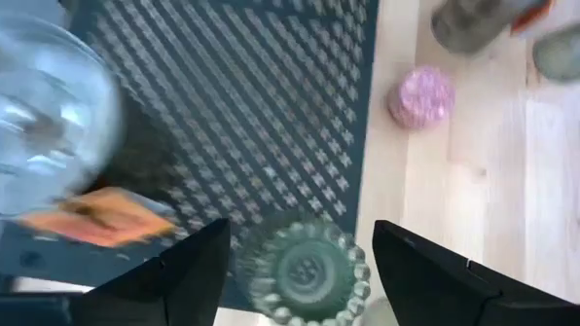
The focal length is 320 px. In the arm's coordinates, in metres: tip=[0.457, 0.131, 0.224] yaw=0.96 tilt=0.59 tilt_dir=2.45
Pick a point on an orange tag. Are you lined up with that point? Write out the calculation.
Orange tag: pixel (100, 218)
Spot straight below the gripper: (280, 243)
Error right in the image ≈ -0.074 m
Error up in the image ≈ 0.005 m
Image right, in the arm's axes = (cos(yaw), sin(yaw)) = (cos(0.96), sin(0.96)) = (0.574, 0.819)
Image up, in the arm's axes = (-sin(yaw), cos(yaw)) = (-0.819, 0.574)
Move = error right × image right + error up × image up = -0.074 × (0.574, 0.819) + 0.005 × (-0.819, 0.574) = (-0.047, -0.058) m
Target = tip + move = (0.457, 0.131) + (-0.047, -0.058) = (0.410, 0.073) m
Length of the move = √((-0.047)² + (-0.058)²) = 0.075 m
Lined up (within 0.02 m)? 0.075 ≥ 0.02, so no
